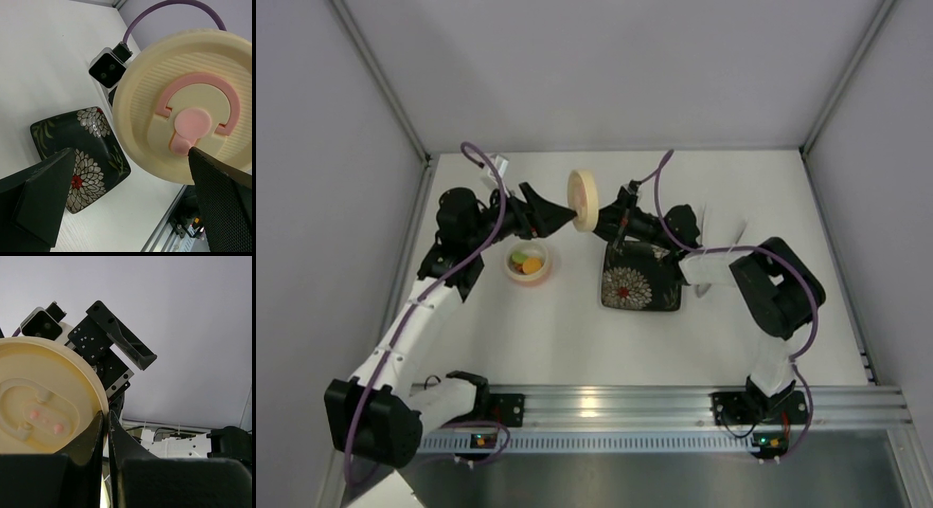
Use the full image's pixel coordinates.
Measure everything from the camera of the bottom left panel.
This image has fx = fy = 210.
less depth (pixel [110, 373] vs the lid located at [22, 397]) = lid located at [22, 397]
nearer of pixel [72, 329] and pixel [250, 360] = pixel [72, 329]
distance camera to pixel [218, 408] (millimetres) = 774
